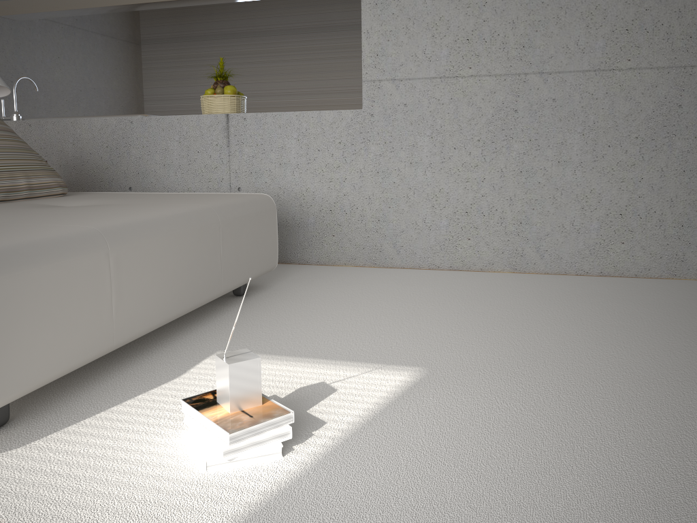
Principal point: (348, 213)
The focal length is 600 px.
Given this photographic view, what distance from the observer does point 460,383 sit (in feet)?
6.42

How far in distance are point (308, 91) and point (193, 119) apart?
13.7 feet

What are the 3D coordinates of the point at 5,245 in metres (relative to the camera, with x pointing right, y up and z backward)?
(-0.94, -0.09, -1.64)

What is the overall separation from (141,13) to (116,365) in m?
7.69

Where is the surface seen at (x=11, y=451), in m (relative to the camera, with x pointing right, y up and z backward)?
(-0.87, -0.61, -1.55)

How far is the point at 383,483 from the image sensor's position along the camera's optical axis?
1373 mm

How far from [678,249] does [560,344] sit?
154cm

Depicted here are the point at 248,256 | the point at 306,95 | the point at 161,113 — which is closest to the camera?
the point at 248,256

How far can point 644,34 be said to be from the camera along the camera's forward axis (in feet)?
11.0

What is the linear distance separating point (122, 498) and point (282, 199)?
2.79 meters

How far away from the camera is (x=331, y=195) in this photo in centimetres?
393

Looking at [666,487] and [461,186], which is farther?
[461,186]

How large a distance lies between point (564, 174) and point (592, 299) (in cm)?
85

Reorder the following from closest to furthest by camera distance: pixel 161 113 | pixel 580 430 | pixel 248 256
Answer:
pixel 580 430
pixel 248 256
pixel 161 113

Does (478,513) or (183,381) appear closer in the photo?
(478,513)

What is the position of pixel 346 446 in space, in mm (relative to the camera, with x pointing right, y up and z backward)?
(-4, -600, -1549)

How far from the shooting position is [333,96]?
8066 mm

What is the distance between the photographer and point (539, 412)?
1.73m

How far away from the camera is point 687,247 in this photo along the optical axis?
3.40 meters

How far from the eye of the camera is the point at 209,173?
4145 millimetres

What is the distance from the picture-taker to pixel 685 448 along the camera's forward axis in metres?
1.51

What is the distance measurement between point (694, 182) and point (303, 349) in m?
2.44

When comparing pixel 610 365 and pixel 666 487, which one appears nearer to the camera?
pixel 666 487
